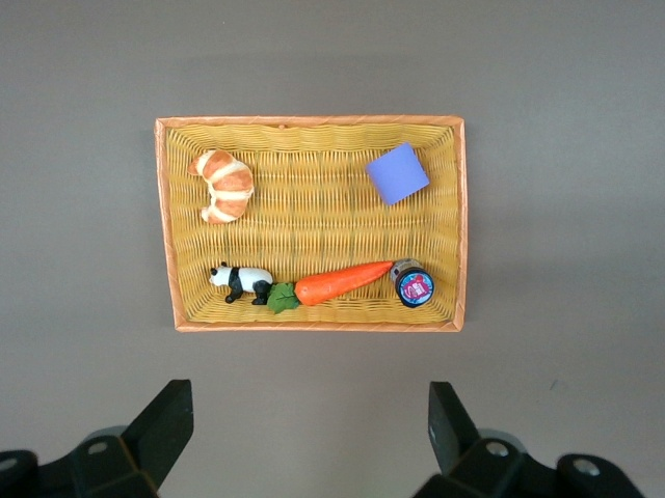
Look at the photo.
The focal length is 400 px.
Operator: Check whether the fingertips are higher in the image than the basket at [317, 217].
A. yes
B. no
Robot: B
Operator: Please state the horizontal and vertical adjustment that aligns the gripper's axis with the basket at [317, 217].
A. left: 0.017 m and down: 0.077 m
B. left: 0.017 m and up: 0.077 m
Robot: B
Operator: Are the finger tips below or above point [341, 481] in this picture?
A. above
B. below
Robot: A
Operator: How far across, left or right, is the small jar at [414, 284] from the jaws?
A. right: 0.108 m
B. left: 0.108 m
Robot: A
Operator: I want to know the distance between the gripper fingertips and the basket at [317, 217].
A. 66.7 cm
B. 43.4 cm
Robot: B
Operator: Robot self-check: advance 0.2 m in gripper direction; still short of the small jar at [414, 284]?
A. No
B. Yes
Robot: B
